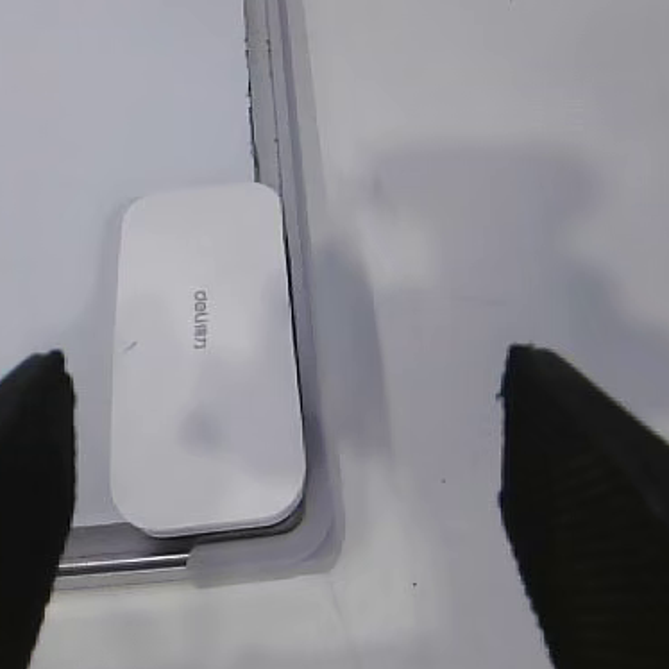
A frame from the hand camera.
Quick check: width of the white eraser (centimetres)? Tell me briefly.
6.1 centimeters, roughly.

